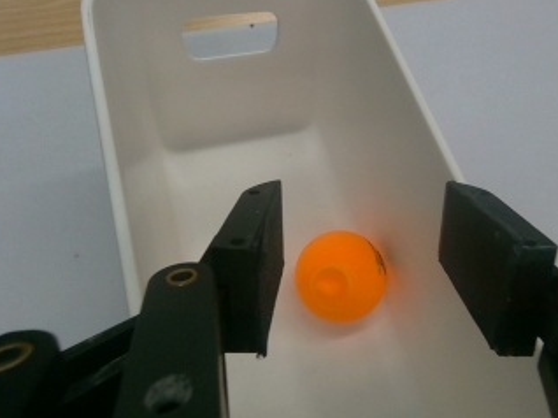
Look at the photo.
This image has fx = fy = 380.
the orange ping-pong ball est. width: 1.6 inches
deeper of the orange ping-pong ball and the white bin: The white bin
